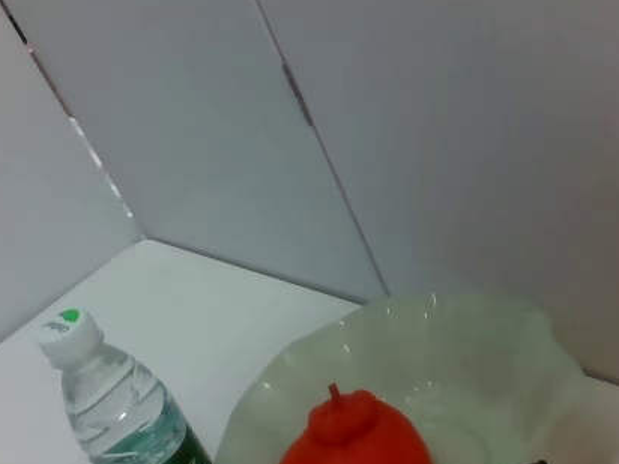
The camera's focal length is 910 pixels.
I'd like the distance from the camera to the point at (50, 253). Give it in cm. The camera is 93.8 centimetres from the point at (50, 253).
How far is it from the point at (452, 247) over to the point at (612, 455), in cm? approx 15.5 centimetres
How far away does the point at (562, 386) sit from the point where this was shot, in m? It's 0.490 metres away.
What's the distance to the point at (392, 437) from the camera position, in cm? The depth is 50.4 centimetres.
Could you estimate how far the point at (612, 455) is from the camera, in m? Roughly 0.497 metres.
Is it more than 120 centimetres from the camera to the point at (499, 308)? No
